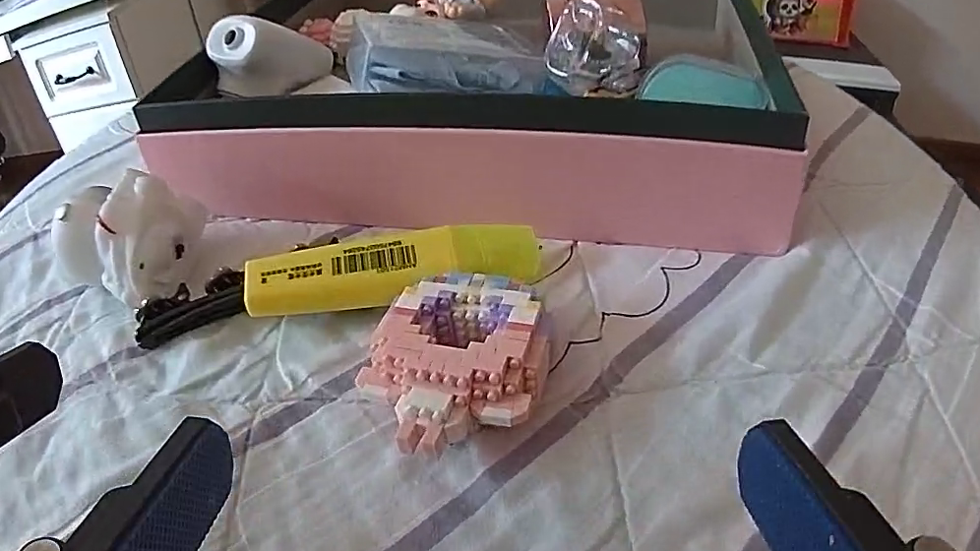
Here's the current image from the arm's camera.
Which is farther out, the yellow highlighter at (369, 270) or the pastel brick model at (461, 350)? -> the yellow highlighter
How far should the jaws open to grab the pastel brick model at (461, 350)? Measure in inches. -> 2.2 inches
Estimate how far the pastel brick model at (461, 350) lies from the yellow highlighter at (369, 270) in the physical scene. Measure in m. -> 0.052 meters
